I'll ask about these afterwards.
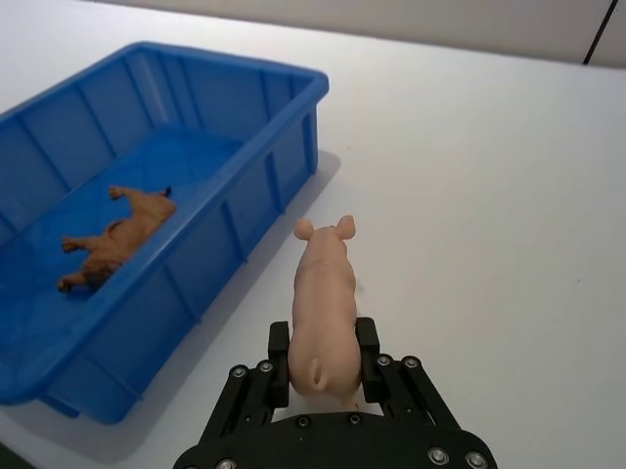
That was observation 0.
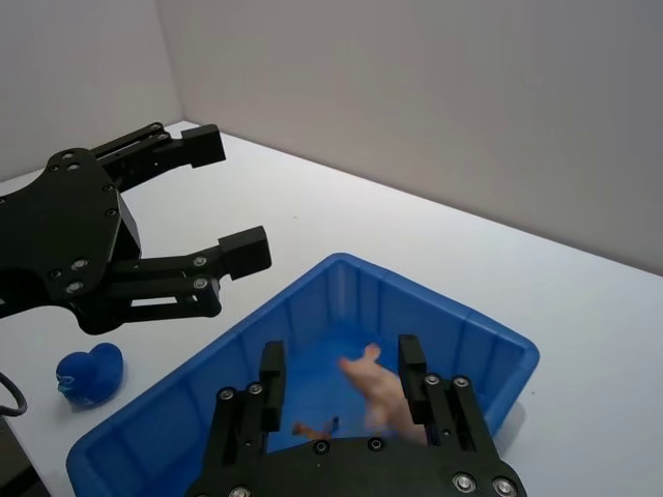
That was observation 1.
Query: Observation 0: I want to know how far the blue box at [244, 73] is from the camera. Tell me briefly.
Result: It's 27.8 centimeters away.
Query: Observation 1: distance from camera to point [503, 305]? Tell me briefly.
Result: Looks like 39.7 centimeters.
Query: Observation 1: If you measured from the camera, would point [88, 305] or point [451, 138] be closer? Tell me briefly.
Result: Point [88, 305] is closer.
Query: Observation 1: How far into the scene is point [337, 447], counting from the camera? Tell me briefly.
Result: It's about 10.9 centimeters away.
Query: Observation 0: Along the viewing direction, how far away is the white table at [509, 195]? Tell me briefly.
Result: It's roughly 27.5 centimeters from the lens.
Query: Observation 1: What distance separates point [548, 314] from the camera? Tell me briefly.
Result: The depth is 38.6 centimeters.
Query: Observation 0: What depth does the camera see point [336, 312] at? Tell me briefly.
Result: Somewhere near 16.1 centimeters.
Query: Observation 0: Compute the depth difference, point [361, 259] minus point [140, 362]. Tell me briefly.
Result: 6.4 centimeters behind.
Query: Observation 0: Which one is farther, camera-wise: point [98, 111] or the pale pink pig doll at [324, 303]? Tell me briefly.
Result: Point [98, 111], by depth.
